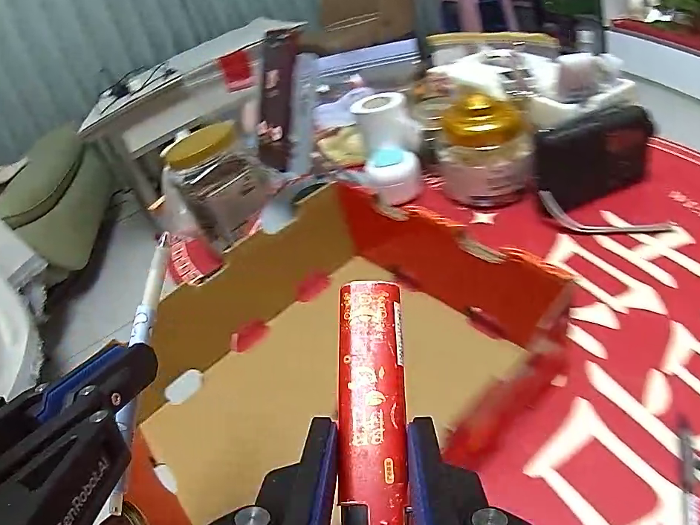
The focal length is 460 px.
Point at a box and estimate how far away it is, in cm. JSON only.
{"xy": [485, 317], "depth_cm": 35.6}
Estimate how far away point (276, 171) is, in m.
0.492
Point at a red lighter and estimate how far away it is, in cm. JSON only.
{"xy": [374, 471], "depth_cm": 11.0}
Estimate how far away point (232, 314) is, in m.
0.403
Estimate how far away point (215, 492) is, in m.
0.313
